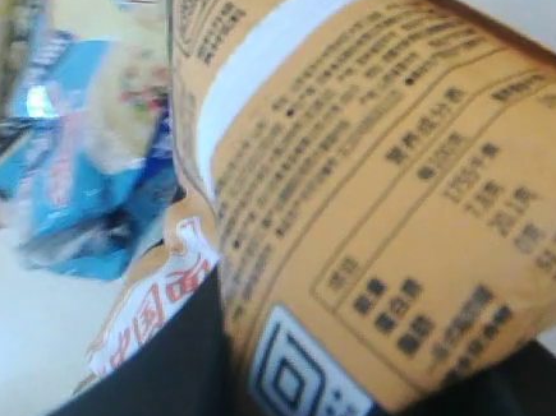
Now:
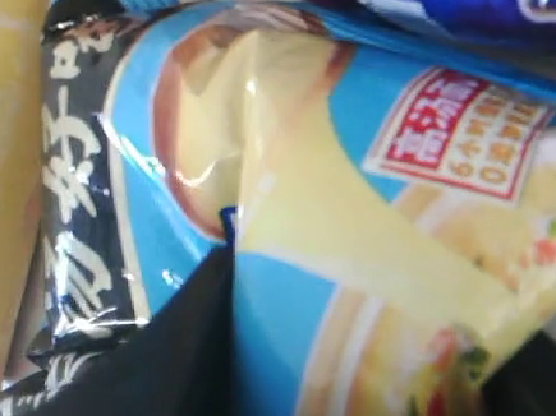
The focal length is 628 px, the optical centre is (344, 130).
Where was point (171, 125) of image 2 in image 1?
[59, 0]
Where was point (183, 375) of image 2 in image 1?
on the gripper
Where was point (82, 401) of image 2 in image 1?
on the gripper
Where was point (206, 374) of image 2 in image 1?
on the gripper
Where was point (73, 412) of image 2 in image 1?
on the gripper
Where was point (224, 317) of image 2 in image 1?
on the gripper
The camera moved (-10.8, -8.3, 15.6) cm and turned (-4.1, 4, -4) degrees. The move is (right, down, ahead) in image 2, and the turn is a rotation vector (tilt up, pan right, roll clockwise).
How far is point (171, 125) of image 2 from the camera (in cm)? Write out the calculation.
In image 1: (59, 0)
Lens distortion: small
With the camera's turn undone = (59, 0) rotated by (4.1, -4, 4) degrees = (10, -76)
Disparity in y = -76 − 125 = -201 px
Pixels from centre = -76 − 130 = -206 px
Depth = (focal length × move down − pixels from centre × move ahead) ÷ disparity = (628 × (-8.3) − (-206) × 15.6) ÷ (-201) = (-5212.4 − (-3213.6)) ÷ (-201) = -1998.8 ÷ (-201) = 9.9 cm
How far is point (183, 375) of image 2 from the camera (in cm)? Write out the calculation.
In image 1: it moves with the camera, so can't triangulate
Estimated depth ≈ 7.7 cm
